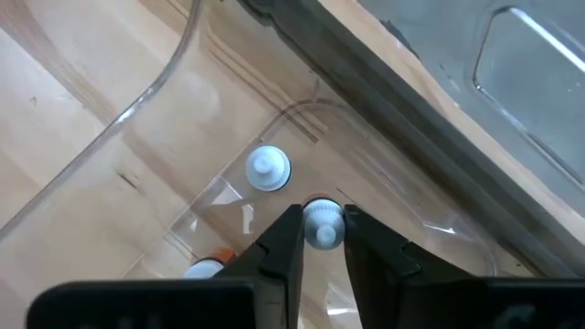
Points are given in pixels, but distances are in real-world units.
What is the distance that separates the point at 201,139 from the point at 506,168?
0.148 m

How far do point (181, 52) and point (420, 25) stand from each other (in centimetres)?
12.6

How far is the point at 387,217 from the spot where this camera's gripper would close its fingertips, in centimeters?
5.4

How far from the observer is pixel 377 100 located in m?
0.139

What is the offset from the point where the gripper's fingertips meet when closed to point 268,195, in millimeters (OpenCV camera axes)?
(-25, -3, 40)

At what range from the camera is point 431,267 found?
6.2 cm

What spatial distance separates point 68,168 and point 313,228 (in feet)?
0.432

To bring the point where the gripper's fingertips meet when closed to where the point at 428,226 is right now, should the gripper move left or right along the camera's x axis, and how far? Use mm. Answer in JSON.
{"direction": "right", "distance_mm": 56}

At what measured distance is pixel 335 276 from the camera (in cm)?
14.8

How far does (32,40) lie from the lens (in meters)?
0.150

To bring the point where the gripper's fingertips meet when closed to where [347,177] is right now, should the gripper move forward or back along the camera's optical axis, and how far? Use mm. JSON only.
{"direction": "forward", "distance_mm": 41}

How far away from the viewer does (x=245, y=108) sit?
15.1 cm

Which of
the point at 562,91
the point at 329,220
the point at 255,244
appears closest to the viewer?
the point at 255,244

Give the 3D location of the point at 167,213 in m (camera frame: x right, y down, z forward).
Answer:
(-0.065, 0.024, 0.148)

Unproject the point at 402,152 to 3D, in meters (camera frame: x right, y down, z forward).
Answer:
(0.053, -0.007, 0.150)

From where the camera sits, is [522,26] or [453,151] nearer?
[453,151]

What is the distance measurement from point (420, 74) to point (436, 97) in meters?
0.014

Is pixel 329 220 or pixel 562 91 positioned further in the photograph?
pixel 562 91

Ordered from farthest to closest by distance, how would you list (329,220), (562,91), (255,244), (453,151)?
(562,91), (453,151), (329,220), (255,244)

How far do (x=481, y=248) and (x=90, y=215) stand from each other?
0.651 feet

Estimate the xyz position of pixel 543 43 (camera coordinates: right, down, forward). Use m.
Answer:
(0.132, -0.066, 0.158)

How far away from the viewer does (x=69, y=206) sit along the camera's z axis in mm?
147

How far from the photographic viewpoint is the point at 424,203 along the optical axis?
0.494ft

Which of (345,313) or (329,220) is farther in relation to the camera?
(345,313)

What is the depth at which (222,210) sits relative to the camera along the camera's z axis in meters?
0.148

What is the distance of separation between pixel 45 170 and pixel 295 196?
0.416ft

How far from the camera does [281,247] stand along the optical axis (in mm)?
72
